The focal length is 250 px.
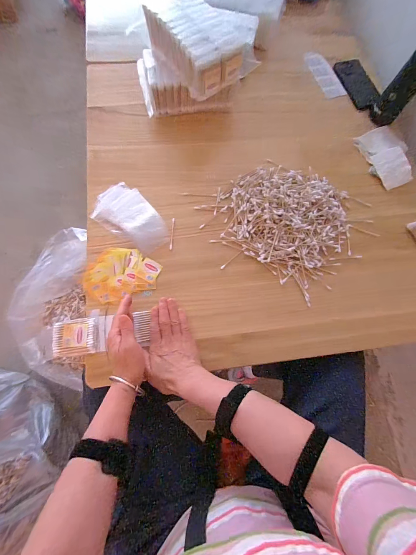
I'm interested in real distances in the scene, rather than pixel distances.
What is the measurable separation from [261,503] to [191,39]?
0.755 meters

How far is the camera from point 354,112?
0.602 metres

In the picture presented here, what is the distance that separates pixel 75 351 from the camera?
0.434 m

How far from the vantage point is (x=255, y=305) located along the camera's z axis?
0.482 m

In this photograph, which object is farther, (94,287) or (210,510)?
(94,287)

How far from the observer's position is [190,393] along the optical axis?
369 mm

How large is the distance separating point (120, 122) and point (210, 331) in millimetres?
528

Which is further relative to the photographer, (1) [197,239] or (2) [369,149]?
(2) [369,149]

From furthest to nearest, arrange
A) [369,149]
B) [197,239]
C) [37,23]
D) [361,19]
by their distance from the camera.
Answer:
1. [37,23]
2. [361,19]
3. [369,149]
4. [197,239]

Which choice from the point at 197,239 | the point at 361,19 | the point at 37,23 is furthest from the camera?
the point at 37,23

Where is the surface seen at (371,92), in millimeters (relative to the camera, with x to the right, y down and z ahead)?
(380, -428, 587)

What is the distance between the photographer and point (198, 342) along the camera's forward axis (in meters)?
0.448

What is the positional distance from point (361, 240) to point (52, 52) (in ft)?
6.244

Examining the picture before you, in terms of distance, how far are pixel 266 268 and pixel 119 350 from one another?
11.80 inches

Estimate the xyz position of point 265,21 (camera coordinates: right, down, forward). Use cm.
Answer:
(13.8, -61.2, 60.8)

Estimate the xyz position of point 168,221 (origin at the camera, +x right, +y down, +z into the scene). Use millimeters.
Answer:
(-80, -112, 509)

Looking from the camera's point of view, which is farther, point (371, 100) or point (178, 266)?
point (371, 100)

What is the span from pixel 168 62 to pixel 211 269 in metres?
0.438

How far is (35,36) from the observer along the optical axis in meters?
1.375

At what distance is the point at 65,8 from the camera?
135.7 cm

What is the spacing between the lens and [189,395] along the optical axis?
1.206 feet

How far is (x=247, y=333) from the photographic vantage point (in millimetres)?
468

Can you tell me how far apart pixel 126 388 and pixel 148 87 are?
0.592 meters
